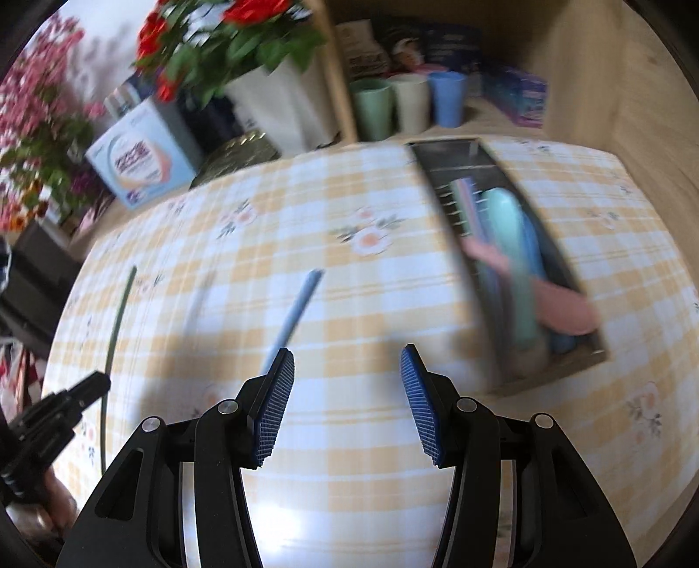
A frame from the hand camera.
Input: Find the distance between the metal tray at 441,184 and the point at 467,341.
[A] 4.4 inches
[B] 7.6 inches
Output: B
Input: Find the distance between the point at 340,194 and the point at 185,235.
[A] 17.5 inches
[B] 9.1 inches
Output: B
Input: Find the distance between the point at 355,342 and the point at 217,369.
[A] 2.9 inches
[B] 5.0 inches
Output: B
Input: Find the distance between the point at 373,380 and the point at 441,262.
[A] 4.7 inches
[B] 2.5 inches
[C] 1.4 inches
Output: A
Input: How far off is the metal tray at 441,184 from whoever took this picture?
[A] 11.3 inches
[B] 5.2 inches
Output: A
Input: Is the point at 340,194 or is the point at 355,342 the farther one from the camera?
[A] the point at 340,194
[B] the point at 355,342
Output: A
